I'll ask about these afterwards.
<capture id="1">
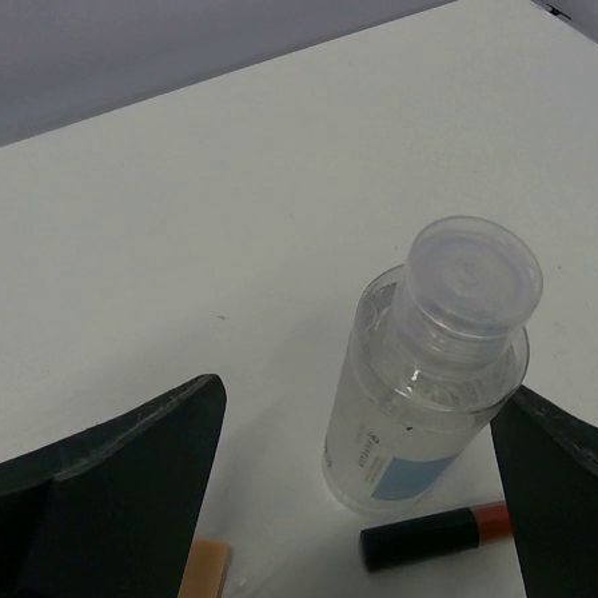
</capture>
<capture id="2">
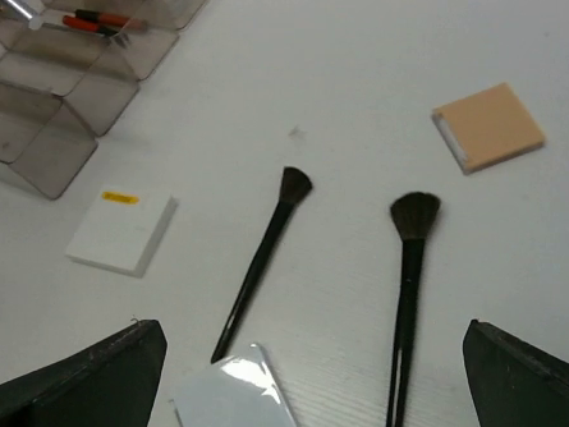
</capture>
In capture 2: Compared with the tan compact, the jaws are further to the left in the image.
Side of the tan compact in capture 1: left.
